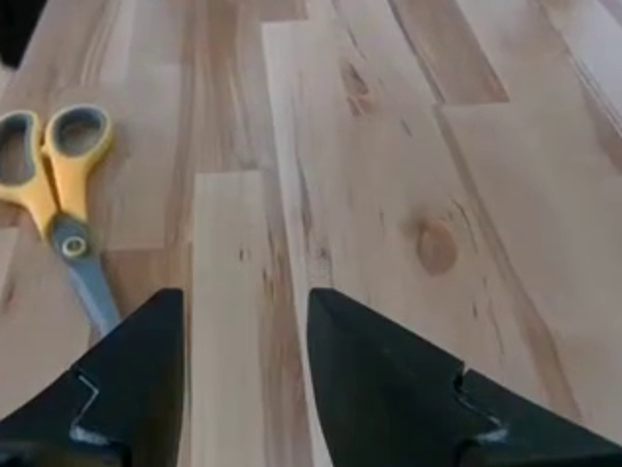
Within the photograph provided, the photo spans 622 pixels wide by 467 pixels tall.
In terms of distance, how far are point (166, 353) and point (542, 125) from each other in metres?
0.325

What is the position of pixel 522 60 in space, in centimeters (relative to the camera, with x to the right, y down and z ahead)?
(12.3, -10.3, 40.1)

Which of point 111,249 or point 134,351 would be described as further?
point 111,249

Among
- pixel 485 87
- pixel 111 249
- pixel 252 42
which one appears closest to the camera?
pixel 111 249

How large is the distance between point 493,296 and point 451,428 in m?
0.229

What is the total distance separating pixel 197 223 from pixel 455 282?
0.120 meters

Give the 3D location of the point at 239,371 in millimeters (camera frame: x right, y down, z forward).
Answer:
(-29, 55, 255)

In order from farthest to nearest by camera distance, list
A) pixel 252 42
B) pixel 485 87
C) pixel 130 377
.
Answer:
pixel 252 42
pixel 485 87
pixel 130 377

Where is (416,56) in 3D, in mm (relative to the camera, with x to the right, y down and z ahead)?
(62, -109, 404)

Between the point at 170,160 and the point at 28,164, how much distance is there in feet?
0.246

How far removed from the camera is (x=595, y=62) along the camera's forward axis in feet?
1.319

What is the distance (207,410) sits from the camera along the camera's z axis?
0.244 m

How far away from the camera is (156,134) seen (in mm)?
349

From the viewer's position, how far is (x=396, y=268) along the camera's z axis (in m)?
0.293

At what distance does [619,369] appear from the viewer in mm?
266

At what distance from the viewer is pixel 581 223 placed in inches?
12.44

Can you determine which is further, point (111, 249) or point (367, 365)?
point (111, 249)

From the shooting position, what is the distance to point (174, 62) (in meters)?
0.396

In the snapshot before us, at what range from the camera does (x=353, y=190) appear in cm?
32.5

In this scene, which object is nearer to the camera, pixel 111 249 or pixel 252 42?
pixel 111 249

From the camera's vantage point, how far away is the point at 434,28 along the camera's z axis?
42.4cm

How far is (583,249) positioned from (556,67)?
0.460 feet

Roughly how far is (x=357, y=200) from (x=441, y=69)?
122 mm
